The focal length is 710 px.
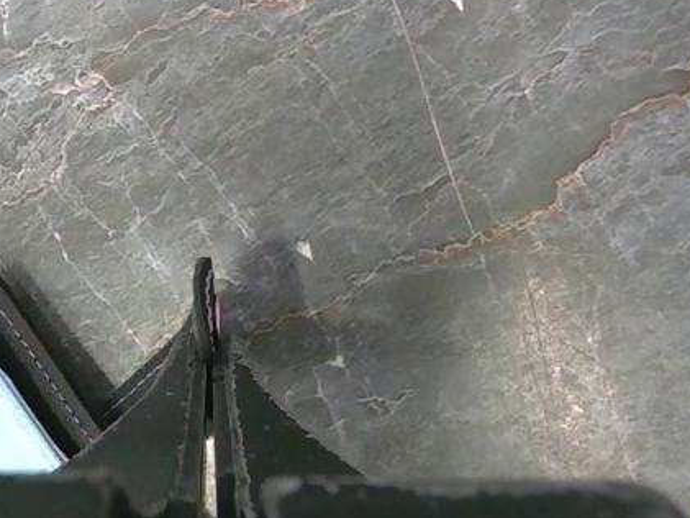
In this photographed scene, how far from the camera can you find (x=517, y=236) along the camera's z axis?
14.5cm

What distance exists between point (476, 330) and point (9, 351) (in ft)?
0.332

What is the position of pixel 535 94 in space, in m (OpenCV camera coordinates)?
(0.035, -0.031, 0.144)

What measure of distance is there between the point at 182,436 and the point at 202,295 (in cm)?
6.0

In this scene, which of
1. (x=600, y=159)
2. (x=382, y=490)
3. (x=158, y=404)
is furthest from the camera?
(x=600, y=159)

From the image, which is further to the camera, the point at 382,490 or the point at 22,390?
the point at 22,390

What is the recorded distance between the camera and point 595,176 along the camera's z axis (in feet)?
0.471

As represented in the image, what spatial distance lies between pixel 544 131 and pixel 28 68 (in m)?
0.113

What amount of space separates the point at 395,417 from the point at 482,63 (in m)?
0.072

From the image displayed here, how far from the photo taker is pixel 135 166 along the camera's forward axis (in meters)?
0.153

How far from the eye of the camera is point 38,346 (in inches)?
5.93

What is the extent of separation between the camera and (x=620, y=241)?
0.470 feet

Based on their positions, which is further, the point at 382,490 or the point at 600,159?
the point at 600,159

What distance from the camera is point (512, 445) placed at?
146 mm

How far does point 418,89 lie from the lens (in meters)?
0.146

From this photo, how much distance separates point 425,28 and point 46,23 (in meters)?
0.084

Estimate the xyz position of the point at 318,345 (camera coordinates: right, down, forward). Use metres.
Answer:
(-0.006, 0.018, 0.149)

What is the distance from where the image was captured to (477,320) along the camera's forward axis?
14.6cm

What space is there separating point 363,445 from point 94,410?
0.199ft

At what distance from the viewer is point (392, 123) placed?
0.147 metres

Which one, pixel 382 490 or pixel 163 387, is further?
pixel 163 387

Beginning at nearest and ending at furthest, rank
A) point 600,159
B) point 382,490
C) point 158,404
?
point 382,490
point 158,404
point 600,159

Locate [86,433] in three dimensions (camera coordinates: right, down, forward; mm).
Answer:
(-56, 38, 147)
